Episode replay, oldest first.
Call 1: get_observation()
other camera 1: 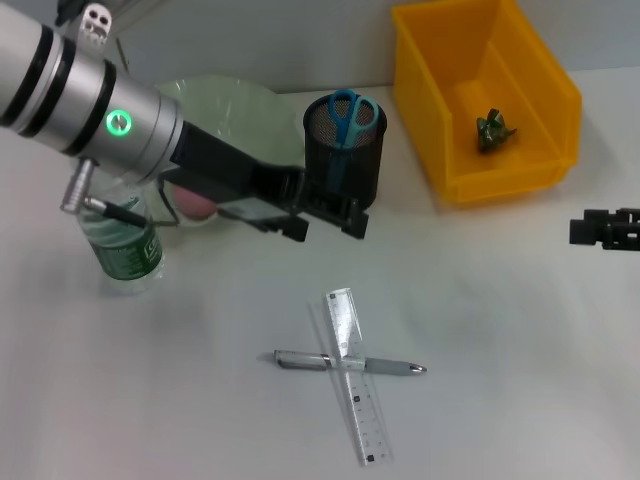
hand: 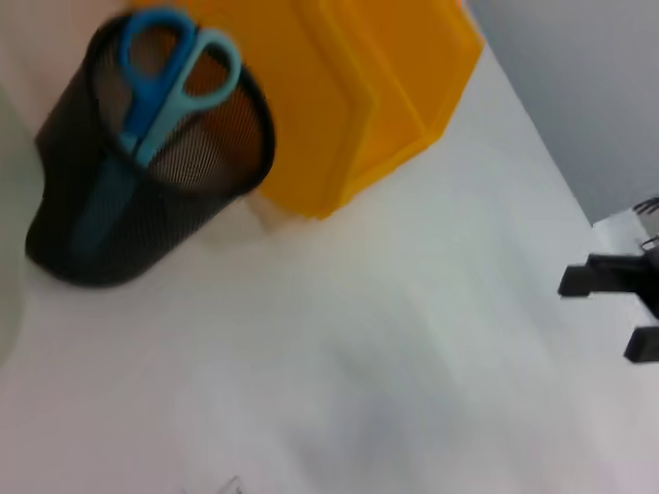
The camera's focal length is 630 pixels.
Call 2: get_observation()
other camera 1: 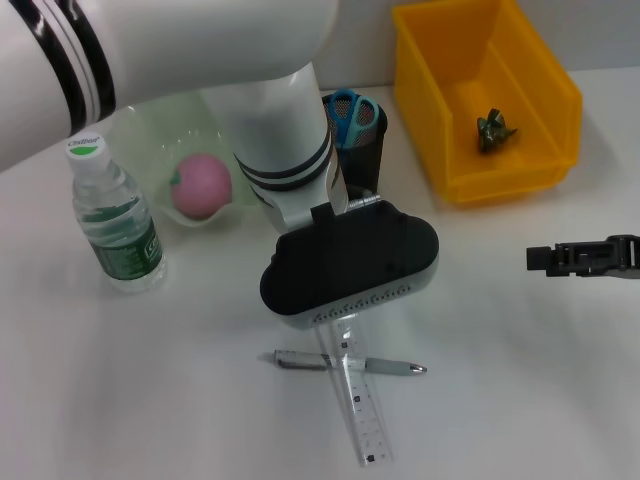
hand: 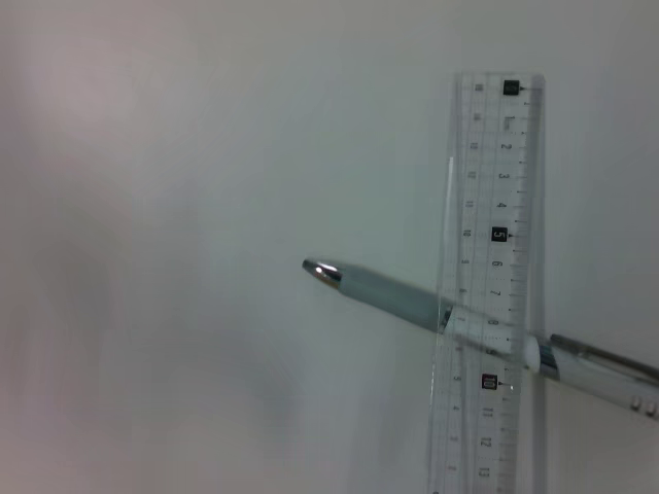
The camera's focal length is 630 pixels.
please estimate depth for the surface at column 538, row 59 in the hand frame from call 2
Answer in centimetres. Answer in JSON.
{"estimate_cm": 21.5}

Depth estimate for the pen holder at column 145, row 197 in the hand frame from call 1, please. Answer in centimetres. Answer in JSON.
{"estimate_cm": 23.8}

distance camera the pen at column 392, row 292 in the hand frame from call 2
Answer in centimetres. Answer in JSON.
{"estimate_cm": 22.9}

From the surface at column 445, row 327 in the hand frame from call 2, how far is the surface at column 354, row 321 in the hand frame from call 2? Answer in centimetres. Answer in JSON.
{"estimate_cm": 3.4}

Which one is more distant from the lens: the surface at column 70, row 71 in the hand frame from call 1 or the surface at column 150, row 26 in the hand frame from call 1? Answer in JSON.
{"estimate": "surface at column 70, row 71 in the hand frame from call 1"}

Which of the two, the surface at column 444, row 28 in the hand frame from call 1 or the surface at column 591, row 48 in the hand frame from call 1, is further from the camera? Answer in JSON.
{"estimate": "surface at column 591, row 48 in the hand frame from call 1"}

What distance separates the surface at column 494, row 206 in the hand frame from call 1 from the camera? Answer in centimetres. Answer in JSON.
{"estimate_cm": 58.0}

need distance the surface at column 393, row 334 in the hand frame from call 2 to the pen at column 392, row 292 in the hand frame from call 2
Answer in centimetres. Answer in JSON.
{"estimate_cm": 1.8}

